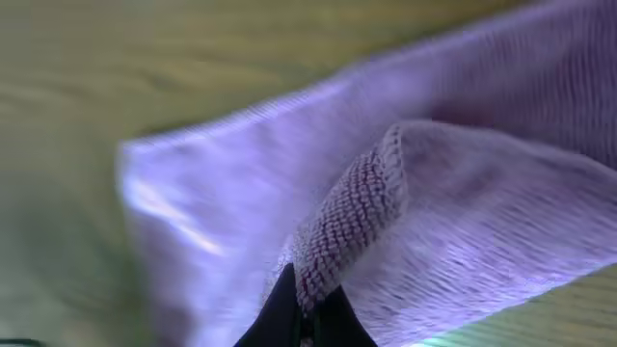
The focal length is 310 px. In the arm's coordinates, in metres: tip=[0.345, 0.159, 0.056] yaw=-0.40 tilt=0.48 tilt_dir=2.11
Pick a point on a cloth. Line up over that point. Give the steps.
Cloth: at (474, 227)
Spot straight below the gripper: (361, 221)
Error right in the image ≈ 0.051 m
Error up in the image ≈ 0.005 m
Image right, in the arm's axes = (cos(yaw), sin(yaw)) = (cos(-0.40), sin(-0.40)) = (0.921, -0.389)
Image up, in the arm's axes = (-sin(yaw), cos(yaw)) = (0.389, 0.921)
Move = error right × image right + error up × image up = 0.051 × (0.921, -0.389) + 0.005 × (0.389, 0.921) = (0.049, -0.015) m
Target = tip + move = (0.345, 0.159) + (0.049, -0.015) = (0.394, 0.144) m
Length of the move = √(0.049² + (-0.015)²) = 0.051 m
Lined up already (within 0.02 m)? 0.051 ≥ 0.02, so no
